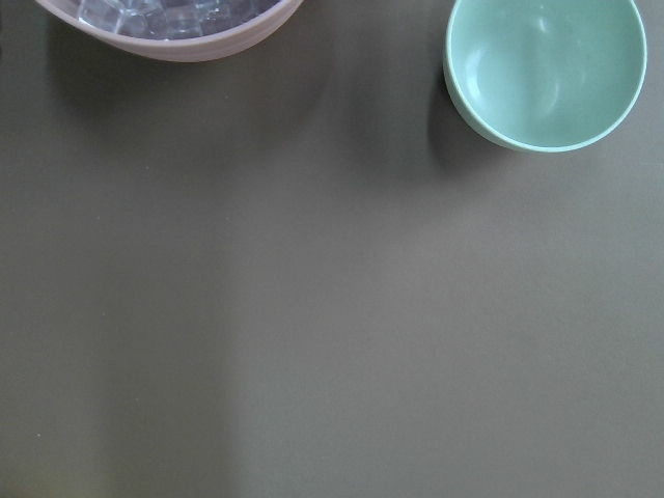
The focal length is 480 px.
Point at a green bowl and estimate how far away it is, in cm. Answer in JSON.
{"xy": [545, 75], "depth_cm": 35.5}
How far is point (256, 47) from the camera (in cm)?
34.8
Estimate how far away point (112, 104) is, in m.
0.340
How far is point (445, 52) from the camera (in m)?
0.304
